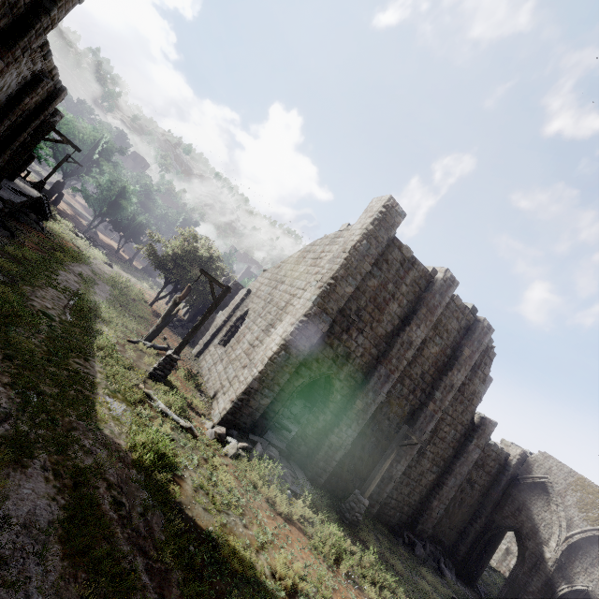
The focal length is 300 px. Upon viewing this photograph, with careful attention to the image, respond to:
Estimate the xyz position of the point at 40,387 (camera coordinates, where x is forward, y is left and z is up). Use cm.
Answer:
(702, 607, -205)

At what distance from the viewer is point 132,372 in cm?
1101

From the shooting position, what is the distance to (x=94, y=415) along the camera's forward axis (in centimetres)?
743

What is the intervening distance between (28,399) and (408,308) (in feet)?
47.2

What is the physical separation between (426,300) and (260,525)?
11.8m

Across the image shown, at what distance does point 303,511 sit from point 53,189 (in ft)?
154

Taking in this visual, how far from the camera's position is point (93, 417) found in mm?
7316

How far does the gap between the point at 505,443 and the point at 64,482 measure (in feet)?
83.9

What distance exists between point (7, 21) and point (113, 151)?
47426 millimetres

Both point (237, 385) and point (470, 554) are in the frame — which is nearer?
point (237, 385)

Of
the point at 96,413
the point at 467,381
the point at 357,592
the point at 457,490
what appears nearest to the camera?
the point at 96,413

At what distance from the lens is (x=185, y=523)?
6.31 m

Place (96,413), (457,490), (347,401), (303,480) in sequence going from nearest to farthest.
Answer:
(96,413)
(303,480)
(347,401)
(457,490)

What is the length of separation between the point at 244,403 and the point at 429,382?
1036 cm

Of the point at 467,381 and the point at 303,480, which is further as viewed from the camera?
the point at 467,381

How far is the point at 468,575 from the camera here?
19.4 m

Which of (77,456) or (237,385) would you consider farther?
(237,385)

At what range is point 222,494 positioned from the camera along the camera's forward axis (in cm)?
799

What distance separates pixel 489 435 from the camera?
61.6 ft

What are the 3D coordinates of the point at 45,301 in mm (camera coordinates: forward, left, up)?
(11797, 10009, -92)

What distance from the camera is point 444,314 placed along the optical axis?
53.0ft

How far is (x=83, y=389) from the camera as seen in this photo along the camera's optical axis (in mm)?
8125

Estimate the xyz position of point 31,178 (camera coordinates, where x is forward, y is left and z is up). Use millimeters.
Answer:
(46562, 41688, 18843)
